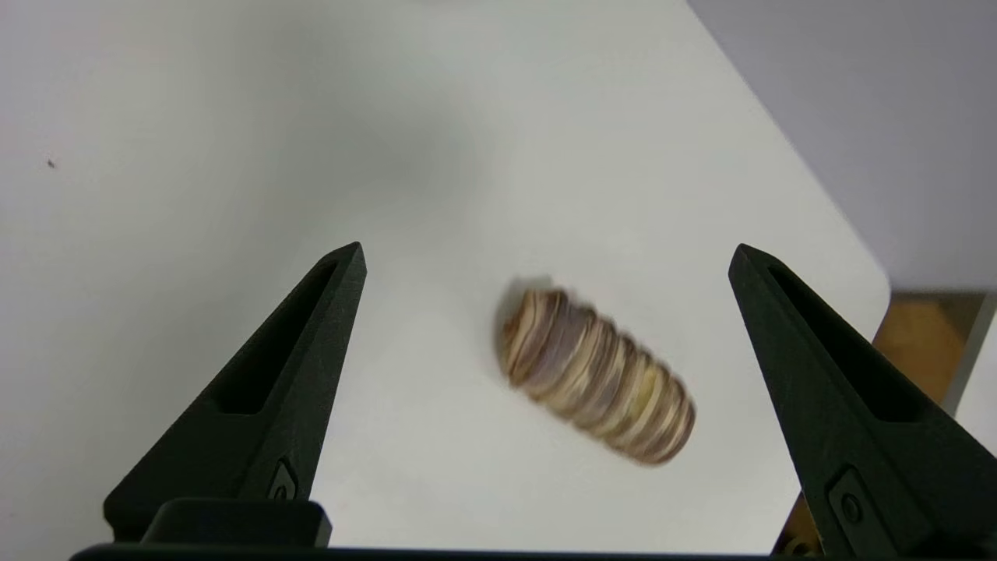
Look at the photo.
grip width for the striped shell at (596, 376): 6.9 centimetres
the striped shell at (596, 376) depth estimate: 31.2 centimetres
